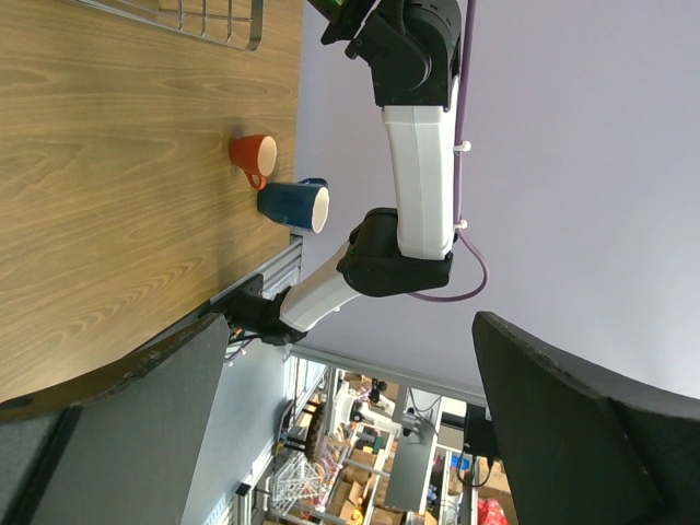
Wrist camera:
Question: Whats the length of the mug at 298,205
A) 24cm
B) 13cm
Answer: B

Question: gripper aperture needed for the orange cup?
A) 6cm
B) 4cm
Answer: A

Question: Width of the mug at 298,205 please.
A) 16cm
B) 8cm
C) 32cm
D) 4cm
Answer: B

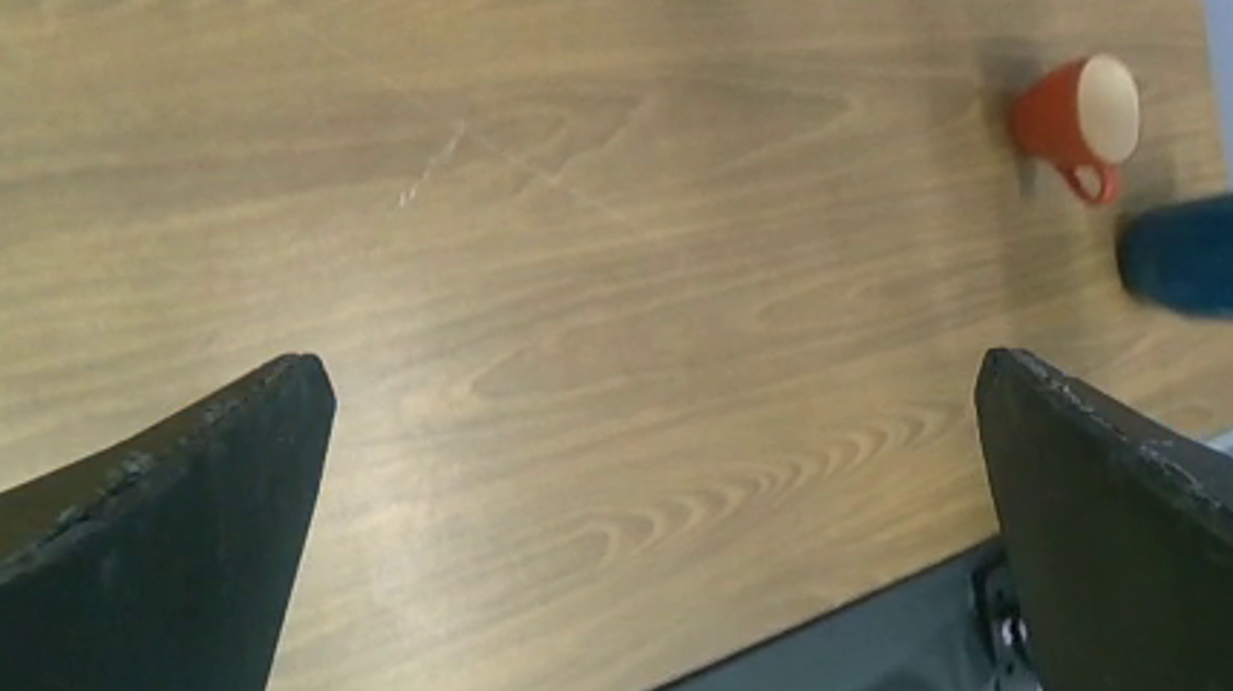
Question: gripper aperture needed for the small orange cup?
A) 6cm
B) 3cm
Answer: A

